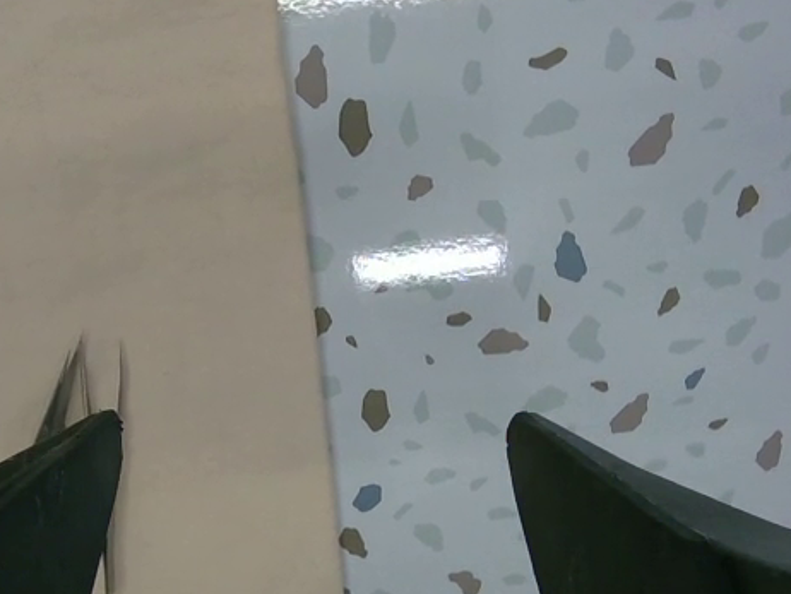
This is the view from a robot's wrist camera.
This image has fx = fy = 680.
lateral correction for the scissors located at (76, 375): left
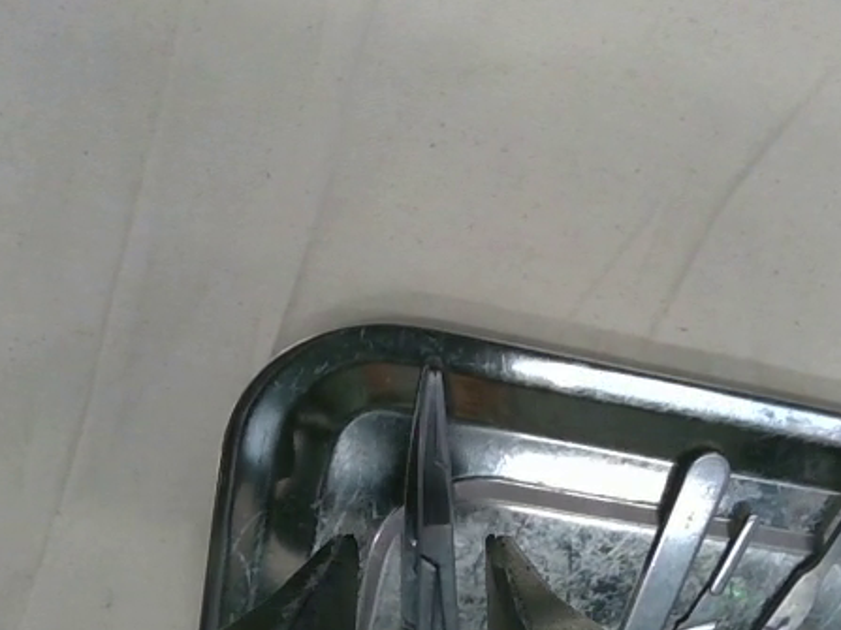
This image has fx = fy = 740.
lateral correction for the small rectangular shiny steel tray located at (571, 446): right
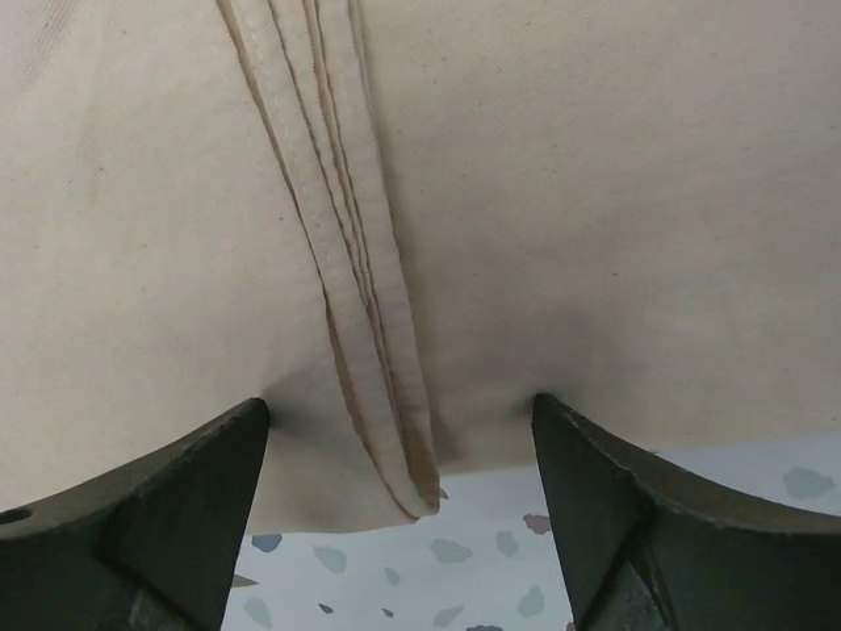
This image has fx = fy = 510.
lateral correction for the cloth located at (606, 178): right
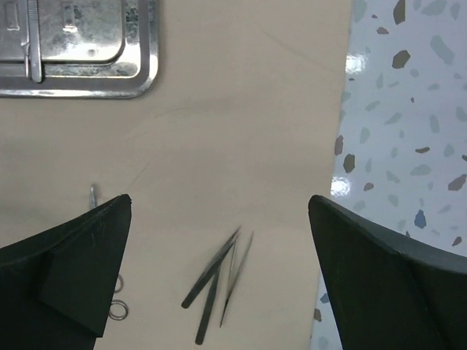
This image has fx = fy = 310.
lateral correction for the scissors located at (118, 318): left
